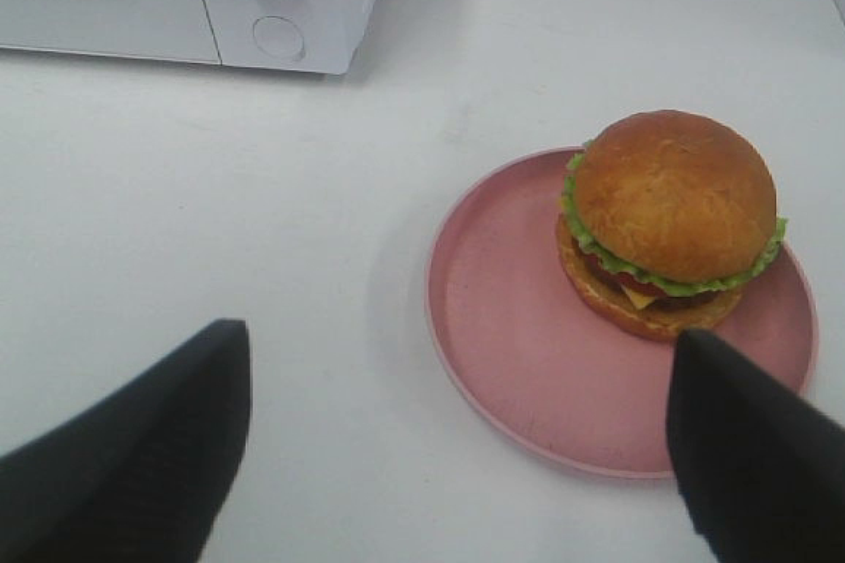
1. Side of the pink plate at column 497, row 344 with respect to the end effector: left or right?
right
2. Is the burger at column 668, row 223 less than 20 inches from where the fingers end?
yes
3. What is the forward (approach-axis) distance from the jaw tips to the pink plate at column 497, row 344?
The pink plate at column 497, row 344 is 22.9 centimeters ahead.
